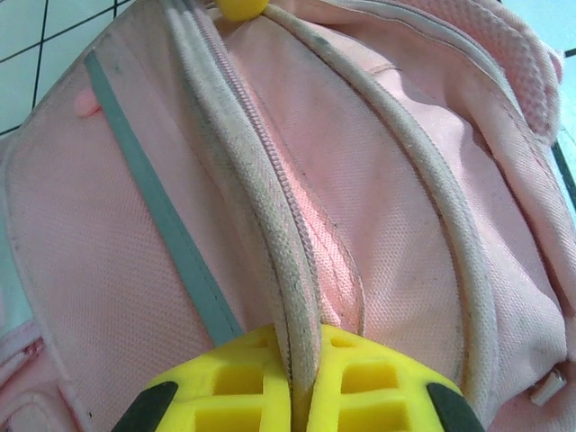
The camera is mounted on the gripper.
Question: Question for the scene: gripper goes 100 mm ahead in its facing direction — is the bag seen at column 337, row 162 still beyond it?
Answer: No

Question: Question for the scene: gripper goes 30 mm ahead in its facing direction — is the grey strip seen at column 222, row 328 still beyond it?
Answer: No

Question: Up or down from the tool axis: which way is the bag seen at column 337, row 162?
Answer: up

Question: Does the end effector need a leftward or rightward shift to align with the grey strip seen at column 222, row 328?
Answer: left

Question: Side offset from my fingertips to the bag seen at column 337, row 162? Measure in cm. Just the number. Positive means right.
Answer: +1.6

